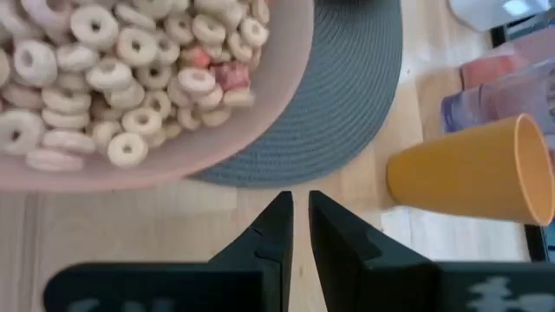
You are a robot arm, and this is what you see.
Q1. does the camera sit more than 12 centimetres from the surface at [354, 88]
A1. Yes.

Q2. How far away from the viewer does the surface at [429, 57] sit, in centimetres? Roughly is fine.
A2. Relative to the camera, the surface at [429, 57] sits at a depth of 34 centimetres.

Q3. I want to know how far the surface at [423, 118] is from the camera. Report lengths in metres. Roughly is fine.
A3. The surface at [423, 118] is at a depth of 0.31 metres.

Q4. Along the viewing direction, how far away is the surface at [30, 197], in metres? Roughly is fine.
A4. Along the camera's viewing axis, the surface at [30, 197] is 0.12 metres out.

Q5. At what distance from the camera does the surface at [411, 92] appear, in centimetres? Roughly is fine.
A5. The camera sees the surface at [411, 92] at a depth of 31 centimetres.

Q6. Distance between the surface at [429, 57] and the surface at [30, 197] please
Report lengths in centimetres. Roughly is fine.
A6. The distance from the surface at [429, 57] to the surface at [30, 197] is 39 centimetres.

